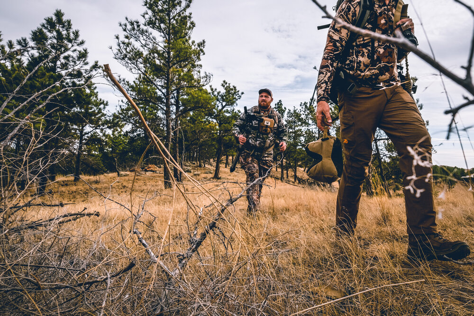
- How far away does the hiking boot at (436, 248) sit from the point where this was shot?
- about 136 centimetres
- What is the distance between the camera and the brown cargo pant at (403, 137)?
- about 147 centimetres
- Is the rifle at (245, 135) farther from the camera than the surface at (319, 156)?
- yep
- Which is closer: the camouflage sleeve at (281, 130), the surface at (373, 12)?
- the surface at (373, 12)
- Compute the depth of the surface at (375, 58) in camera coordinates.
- about 158 centimetres
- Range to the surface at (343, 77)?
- about 166 centimetres
